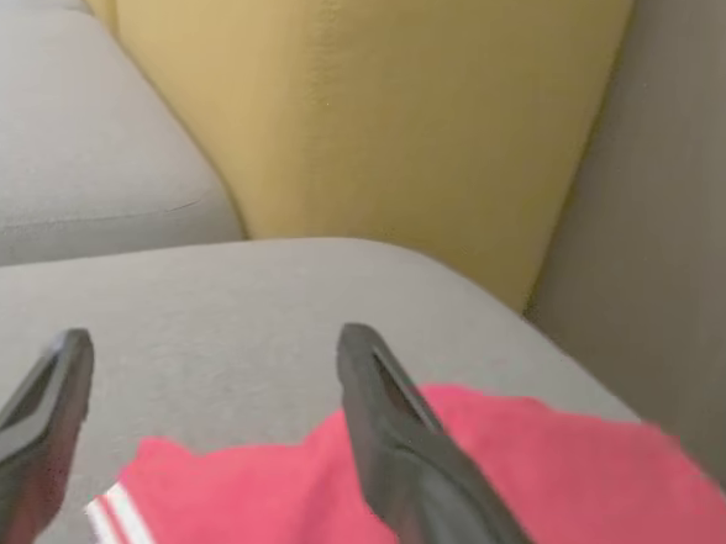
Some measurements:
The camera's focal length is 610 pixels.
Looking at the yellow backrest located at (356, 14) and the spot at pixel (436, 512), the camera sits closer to the spot at pixel (436, 512).
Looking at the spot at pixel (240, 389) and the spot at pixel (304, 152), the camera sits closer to the spot at pixel (240, 389).
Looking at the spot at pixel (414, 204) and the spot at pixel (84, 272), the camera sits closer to the spot at pixel (84, 272).
